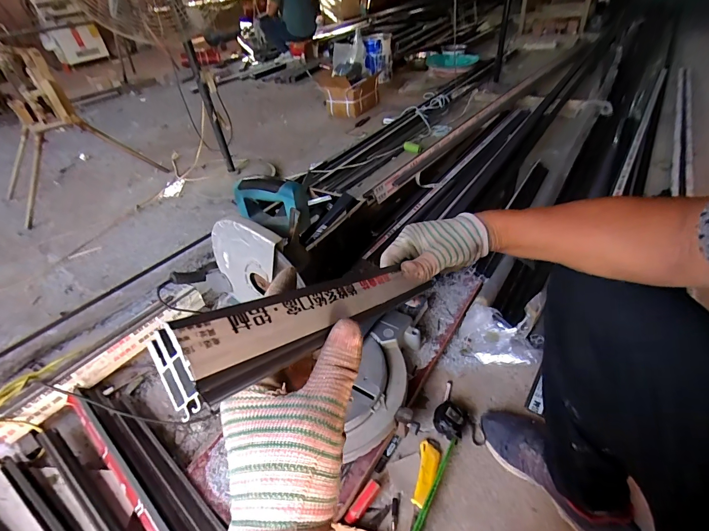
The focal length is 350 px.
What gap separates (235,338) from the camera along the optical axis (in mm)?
184

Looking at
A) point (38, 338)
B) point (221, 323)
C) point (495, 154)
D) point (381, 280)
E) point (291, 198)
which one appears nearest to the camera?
point (221, 323)

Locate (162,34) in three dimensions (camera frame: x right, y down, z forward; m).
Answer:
(-0.719, -0.865, 1.329)

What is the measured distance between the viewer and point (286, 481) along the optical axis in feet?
0.62

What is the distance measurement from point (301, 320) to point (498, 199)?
1.45 meters

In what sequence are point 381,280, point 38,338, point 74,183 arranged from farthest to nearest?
point 74,183, point 38,338, point 381,280

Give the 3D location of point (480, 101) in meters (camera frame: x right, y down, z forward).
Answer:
(0.877, -1.138, 2.465)

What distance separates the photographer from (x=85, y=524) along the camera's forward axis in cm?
67.0

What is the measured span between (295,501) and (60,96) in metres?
1.95

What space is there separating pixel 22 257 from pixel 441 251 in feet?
5.57

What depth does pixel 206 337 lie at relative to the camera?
17.2 cm

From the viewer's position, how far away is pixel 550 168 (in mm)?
1605

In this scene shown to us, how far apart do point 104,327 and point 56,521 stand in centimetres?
53.4

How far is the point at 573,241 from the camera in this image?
1.318ft

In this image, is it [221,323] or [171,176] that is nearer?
[221,323]

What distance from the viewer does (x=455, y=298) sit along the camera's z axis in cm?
102.0

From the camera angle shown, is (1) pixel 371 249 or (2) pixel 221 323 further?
(1) pixel 371 249

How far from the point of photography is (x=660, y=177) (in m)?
1.42

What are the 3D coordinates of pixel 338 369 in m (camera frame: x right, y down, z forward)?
(-0.010, 0.066, 0.225)

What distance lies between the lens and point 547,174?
1.58m

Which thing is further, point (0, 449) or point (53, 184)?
point (53, 184)

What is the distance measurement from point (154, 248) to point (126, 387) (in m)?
0.63

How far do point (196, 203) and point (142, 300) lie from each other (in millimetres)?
602
